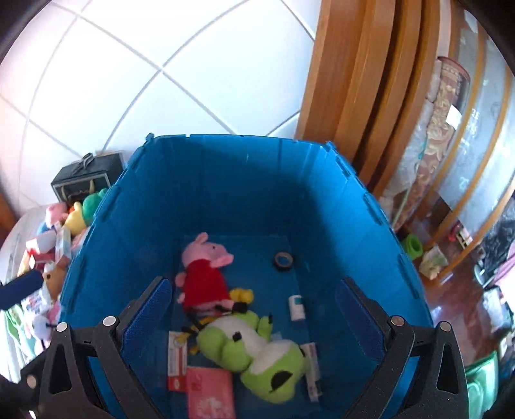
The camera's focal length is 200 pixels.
the black tape roll grasp width (inches): 2.2
the blue bin z-depth (inches): 17.9
distance camera to the pink pig plush near <205, 274> (inches): 15.4
nearer of the black tape roll and the hard blue plastic crate: hard blue plastic crate
the green frog plush near <258, 352> camera depth (inches): 11.2
